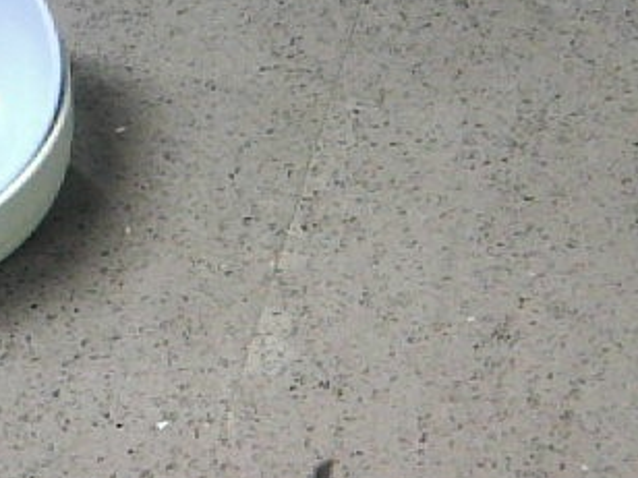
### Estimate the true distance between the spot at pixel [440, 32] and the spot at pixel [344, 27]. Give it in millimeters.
Roughly 40 mm.

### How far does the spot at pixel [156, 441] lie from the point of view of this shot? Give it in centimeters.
Roughly 32.9 cm.

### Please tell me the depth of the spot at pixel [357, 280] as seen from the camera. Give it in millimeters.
363 mm from the camera.

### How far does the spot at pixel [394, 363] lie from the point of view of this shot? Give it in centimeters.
Maybe 34.3 cm.

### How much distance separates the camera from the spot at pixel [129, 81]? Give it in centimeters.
It's 42.3 cm away.

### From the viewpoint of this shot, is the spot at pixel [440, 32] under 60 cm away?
yep

